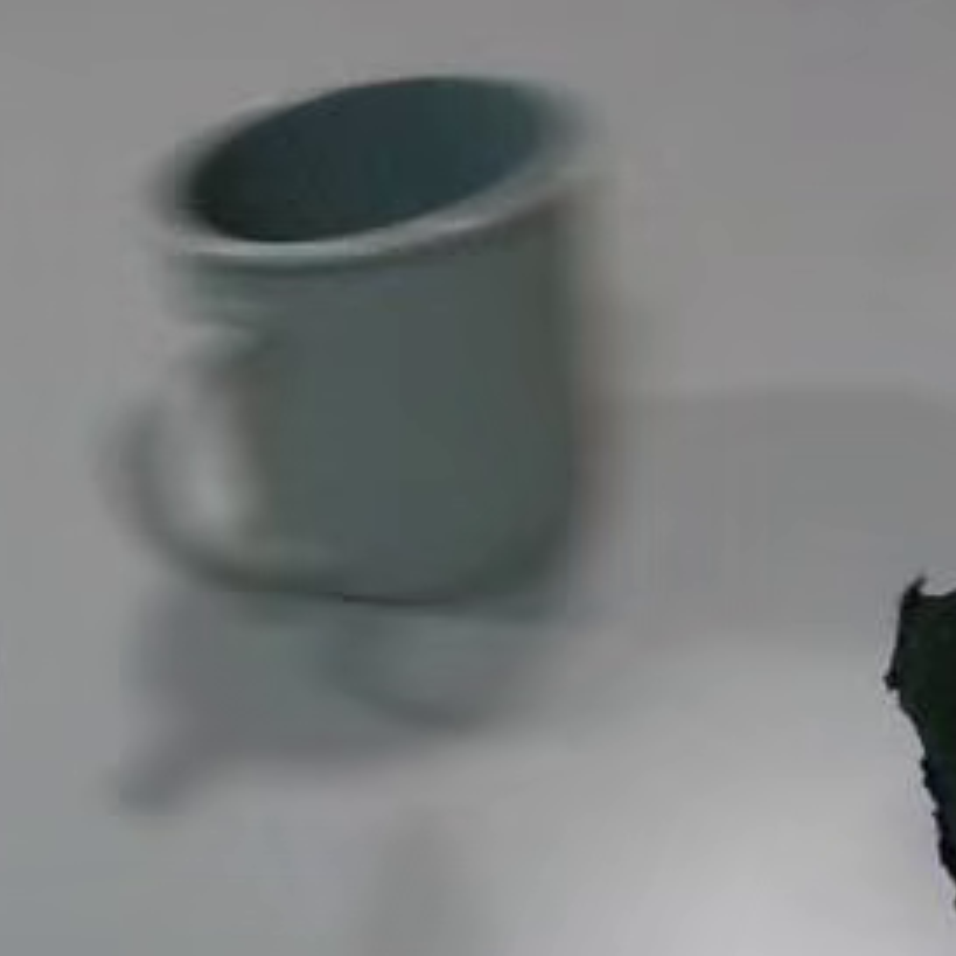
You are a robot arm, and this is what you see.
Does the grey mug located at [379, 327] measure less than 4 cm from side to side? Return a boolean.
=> False
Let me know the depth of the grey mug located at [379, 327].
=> 24.0 cm
